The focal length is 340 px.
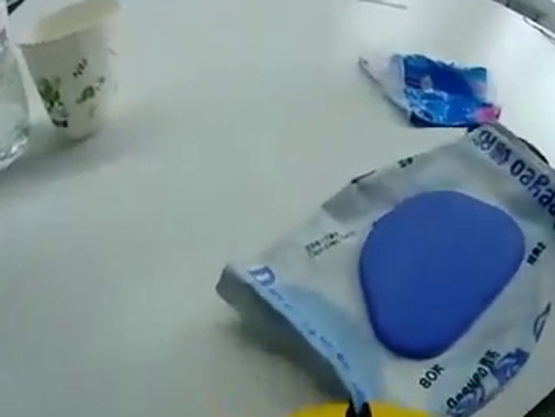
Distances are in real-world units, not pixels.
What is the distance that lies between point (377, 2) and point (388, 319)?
0.55m

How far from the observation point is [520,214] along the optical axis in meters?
0.17

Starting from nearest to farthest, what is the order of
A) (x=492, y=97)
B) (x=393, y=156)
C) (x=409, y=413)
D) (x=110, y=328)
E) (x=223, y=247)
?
(x=409, y=413) → (x=110, y=328) → (x=223, y=247) → (x=393, y=156) → (x=492, y=97)

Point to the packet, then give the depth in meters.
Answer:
(438, 282), 0.141 meters

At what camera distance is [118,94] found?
0.782ft

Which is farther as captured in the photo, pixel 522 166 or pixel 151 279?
pixel 522 166

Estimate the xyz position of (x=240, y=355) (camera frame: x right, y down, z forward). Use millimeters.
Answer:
(-18, 62, 136)

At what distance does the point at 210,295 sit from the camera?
15.2cm

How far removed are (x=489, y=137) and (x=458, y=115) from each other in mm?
97

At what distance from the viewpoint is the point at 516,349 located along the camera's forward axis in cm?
12.6

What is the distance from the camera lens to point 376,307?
0.14 meters

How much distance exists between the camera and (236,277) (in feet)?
0.44

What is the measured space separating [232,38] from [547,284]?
33.8 cm

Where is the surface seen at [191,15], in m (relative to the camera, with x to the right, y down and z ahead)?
(-0.114, -0.228, 0.344)

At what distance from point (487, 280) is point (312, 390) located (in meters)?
0.10

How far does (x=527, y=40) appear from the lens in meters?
0.69

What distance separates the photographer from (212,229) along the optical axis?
0.17 m

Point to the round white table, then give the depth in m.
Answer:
(128,258), 0.159 m

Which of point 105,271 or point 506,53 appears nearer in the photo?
point 105,271
